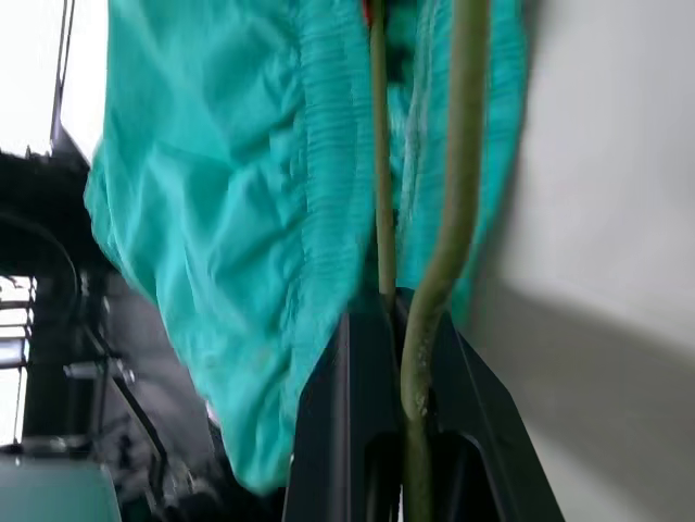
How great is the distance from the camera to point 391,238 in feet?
0.295

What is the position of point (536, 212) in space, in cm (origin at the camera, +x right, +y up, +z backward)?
(4.5, 1.1, -10.0)

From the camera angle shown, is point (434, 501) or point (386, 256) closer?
point (434, 501)

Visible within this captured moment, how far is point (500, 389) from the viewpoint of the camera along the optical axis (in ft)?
0.210

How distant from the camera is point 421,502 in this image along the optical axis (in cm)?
6.1

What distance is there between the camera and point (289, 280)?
11.5 cm

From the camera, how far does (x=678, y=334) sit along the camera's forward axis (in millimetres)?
87

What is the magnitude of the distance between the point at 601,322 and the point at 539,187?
0.033m

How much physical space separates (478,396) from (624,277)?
0.053 m

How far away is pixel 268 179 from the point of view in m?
0.113

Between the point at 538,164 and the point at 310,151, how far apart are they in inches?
2.16

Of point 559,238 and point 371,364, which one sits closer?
point 371,364

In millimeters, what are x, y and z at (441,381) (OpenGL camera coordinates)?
(15, -18, -63)

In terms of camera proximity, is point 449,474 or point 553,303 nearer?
point 449,474

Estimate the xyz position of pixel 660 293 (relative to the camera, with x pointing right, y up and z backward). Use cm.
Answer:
(6.5, -0.7, -8.7)

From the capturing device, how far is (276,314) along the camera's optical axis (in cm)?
11.6

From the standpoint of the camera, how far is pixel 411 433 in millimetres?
61

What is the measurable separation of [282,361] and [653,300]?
8.6 cm

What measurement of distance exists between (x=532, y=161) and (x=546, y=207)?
0.037 feet

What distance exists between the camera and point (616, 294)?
9.3 cm
